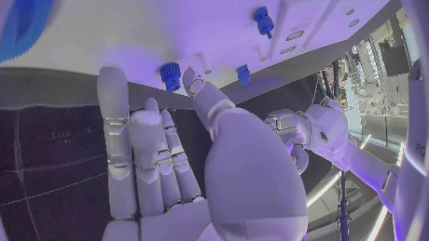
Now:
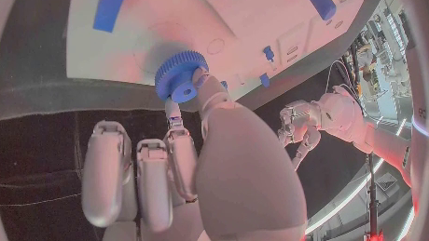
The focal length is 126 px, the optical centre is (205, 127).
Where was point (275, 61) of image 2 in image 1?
[267, 47]
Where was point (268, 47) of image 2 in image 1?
[266, 10]
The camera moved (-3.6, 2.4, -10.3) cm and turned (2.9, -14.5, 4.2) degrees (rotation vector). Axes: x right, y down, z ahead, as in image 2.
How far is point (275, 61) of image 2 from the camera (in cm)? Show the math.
Match in image 1: (267, 47)
Lens distortion: too large to triangulate
Depth by eye ≈ 23.1 cm
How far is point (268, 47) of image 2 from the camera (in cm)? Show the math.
Match in image 1: (266, 10)
Lens distortion: too large to triangulate
Depth by eye ≈ 17.3 cm
